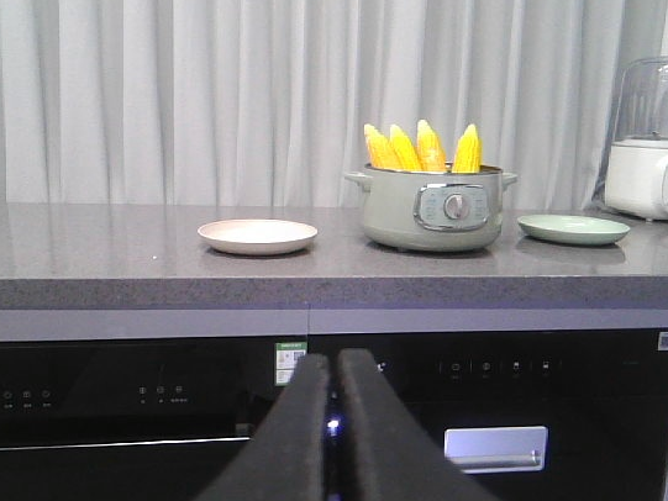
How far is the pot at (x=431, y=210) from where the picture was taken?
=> About 92.2 centimetres.
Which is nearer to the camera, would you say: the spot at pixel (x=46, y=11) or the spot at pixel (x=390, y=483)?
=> The spot at pixel (x=390, y=483).
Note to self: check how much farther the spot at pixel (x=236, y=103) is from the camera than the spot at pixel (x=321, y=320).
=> About 53.0 centimetres.
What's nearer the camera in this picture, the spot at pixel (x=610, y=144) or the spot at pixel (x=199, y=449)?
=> The spot at pixel (x=199, y=449).
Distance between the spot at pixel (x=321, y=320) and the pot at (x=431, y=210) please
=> About 24.2 centimetres.
